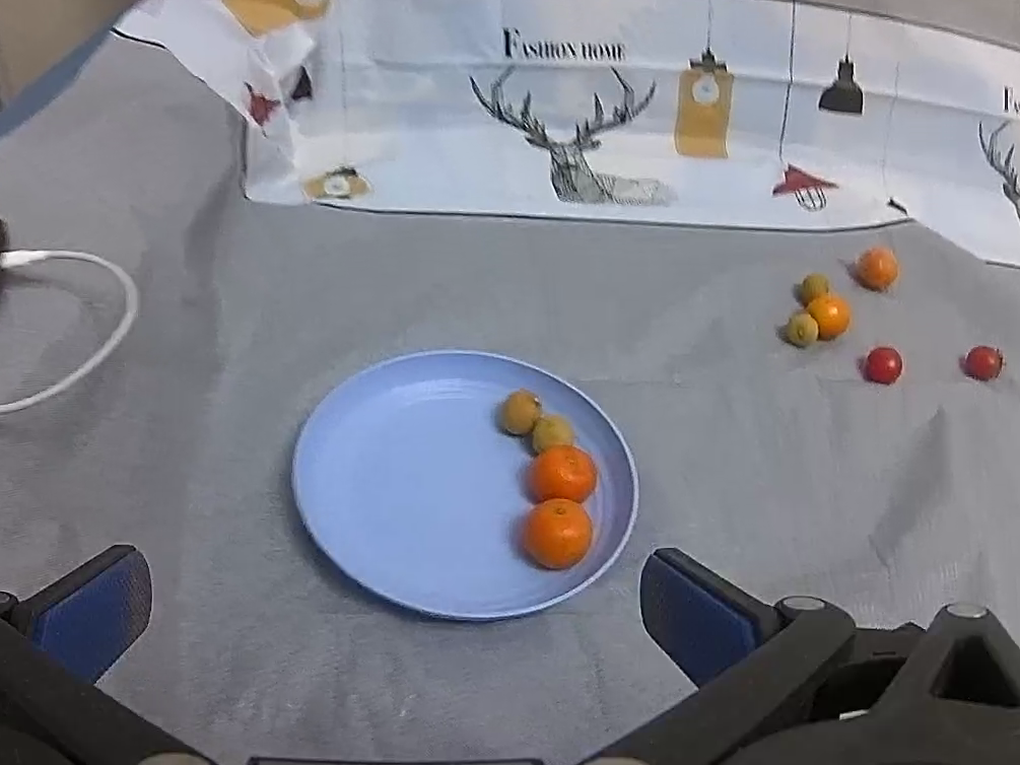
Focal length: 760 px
Which one is physically more compact, the small orange located at (554,529) or the light-blue plate located at (408,483)?
a: the small orange b: the light-blue plate
a: the small orange
the spot where the light-blue plate located at (408,483) is: what camera-relative move (left/right, up/down, forward/back) gets the small orange located at (554,529) there?
a: right 7.6 centimetres / up 1.8 centimetres / forward 4.9 centimetres b: left 7.6 centimetres / up 1.8 centimetres / forward 4.9 centimetres
b: left 7.6 centimetres / up 1.8 centimetres / forward 4.9 centimetres
